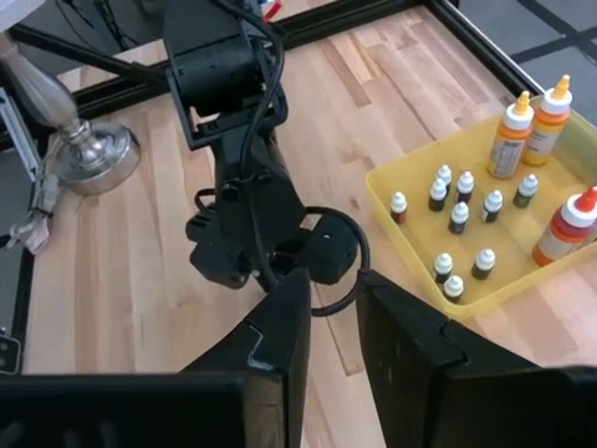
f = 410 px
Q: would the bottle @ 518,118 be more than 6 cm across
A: No.
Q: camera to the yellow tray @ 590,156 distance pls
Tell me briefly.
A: Looks like 46.5 cm.
